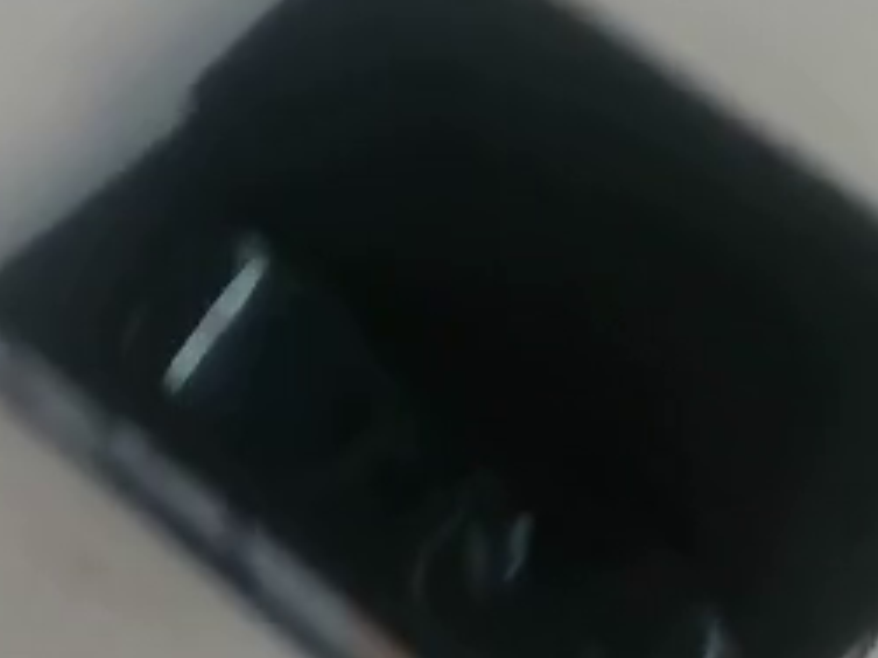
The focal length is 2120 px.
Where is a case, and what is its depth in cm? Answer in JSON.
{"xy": [690, 341], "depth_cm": 38.3}
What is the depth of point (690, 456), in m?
0.376
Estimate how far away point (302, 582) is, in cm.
37.3
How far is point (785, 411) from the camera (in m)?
0.379
